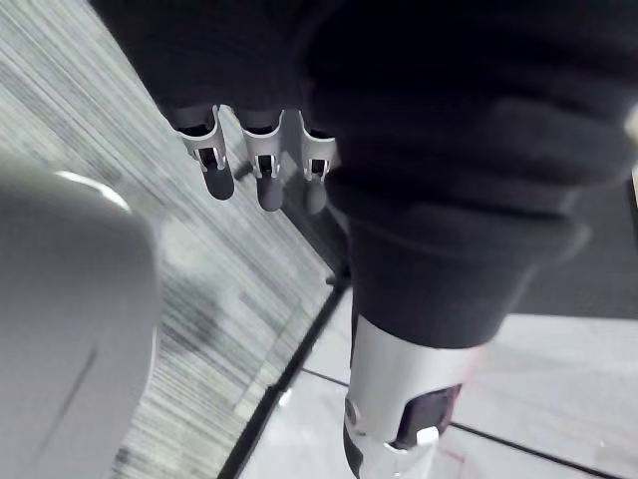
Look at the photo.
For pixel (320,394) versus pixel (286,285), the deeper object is pixel (286,285).
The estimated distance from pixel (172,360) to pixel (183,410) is 107 mm.
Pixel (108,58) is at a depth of 553 mm.
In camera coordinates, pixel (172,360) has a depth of 600 mm.
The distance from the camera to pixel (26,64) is 482 mm.
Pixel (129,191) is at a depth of 564 mm.
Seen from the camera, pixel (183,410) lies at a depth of 610 mm.
